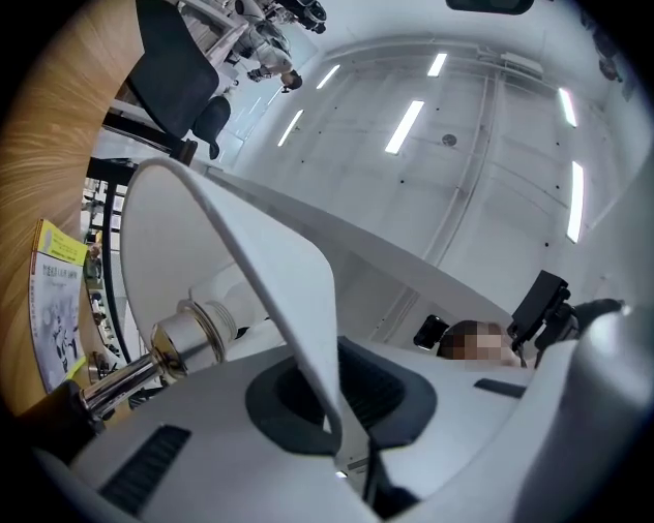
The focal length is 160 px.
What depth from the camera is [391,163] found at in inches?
104.69

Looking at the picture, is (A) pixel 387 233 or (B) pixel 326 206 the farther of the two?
(B) pixel 326 206

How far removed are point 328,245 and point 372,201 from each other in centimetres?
123.6

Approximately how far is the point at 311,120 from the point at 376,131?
2.48m

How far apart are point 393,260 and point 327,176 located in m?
3.23

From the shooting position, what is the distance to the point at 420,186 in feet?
7.59

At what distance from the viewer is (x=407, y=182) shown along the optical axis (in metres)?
2.47

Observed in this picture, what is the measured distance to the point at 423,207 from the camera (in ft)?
7.40

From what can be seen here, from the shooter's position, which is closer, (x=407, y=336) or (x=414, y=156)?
(x=407, y=336)

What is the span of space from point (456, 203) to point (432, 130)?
175.8cm

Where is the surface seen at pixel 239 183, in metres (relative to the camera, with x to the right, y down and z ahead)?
(-1.832, -1.636, 2.838)

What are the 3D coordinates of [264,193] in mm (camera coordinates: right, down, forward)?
(-957, -1037, 2194)

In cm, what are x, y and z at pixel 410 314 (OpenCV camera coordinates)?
(120.1, 77.3, 204.0)

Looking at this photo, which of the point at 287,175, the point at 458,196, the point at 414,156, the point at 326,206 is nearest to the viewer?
the point at 458,196

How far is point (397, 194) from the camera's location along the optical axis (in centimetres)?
255.6

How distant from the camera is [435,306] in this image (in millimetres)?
1890

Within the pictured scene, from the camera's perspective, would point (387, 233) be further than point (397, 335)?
Yes

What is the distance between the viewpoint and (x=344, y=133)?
132.13 inches

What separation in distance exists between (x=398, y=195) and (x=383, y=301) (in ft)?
6.16

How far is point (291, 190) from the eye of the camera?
4.16m

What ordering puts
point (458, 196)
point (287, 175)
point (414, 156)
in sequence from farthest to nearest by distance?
1. point (287, 175)
2. point (414, 156)
3. point (458, 196)

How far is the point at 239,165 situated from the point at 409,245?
5164mm

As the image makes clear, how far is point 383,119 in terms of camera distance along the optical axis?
2.78 metres
